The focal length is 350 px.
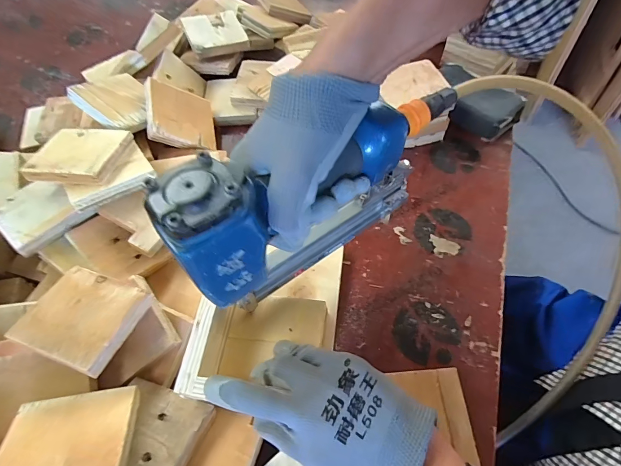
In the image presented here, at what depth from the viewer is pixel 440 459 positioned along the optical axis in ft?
0.755

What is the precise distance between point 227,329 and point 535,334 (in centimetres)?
38.8

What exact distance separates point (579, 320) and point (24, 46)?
1.014 m

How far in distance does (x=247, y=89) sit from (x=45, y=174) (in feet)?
0.952

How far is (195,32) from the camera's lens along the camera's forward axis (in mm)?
577

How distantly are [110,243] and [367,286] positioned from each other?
0.966 feet

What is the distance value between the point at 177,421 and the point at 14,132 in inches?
22.11

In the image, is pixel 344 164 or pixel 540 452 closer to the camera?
pixel 344 164

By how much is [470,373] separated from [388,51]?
0.307 metres

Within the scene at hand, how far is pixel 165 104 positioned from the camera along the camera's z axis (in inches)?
18.94

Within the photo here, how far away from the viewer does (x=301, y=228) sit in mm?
241

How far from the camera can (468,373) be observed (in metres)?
0.351

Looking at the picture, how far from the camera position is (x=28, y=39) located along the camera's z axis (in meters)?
0.689

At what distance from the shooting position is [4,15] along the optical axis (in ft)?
2.399

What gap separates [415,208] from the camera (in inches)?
18.25

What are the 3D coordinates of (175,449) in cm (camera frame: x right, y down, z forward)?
(-11.1, 17.8, 28.3)

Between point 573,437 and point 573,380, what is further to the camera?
point 573,380

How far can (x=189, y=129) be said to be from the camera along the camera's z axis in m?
0.497

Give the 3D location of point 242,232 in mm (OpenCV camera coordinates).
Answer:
(-43, 0, 222)

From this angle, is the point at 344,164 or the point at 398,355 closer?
the point at 344,164

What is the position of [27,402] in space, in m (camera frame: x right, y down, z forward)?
(-0.247, 0.149, 0.304)

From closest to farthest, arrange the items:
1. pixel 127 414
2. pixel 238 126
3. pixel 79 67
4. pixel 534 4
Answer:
pixel 534 4 < pixel 127 414 < pixel 238 126 < pixel 79 67

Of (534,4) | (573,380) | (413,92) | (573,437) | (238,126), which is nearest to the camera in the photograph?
(534,4)
